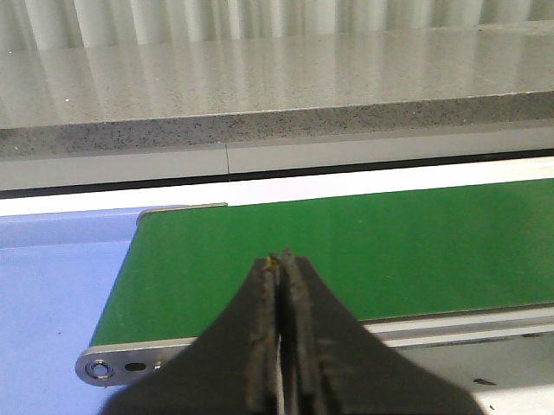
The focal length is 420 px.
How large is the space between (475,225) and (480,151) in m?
0.29

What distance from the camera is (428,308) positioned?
10.01 inches

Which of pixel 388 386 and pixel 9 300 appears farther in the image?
pixel 9 300

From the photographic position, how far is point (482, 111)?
1.798 ft

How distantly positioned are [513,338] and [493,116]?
1.238 feet

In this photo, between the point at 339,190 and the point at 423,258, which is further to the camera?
the point at 339,190

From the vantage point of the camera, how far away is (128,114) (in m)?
0.54

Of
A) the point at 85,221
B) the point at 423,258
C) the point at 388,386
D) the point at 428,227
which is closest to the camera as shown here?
the point at 388,386

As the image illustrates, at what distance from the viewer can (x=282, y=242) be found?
32.4cm

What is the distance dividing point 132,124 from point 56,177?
0.13m

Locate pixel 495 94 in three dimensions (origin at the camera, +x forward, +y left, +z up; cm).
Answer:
(53.9, -27.4, 11.8)

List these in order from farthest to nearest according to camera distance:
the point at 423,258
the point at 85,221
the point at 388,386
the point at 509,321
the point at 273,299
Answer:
the point at 85,221
the point at 423,258
the point at 509,321
the point at 273,299
the point at 388,386

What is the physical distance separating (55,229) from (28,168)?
14.7 centimetres

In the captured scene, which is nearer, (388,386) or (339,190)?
(388,386)

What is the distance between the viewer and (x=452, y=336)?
0.824 feet

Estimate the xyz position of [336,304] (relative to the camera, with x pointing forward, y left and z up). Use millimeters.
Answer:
(89, -12, -24)

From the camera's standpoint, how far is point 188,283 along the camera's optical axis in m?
0.29

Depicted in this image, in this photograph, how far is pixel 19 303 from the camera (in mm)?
373

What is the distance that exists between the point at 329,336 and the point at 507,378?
264mm

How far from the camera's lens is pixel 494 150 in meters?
0.58

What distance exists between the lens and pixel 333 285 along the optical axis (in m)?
0.28

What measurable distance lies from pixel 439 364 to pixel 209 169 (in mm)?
380

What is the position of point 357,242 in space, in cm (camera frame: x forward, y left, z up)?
(31.7, -5.9, -4.1)
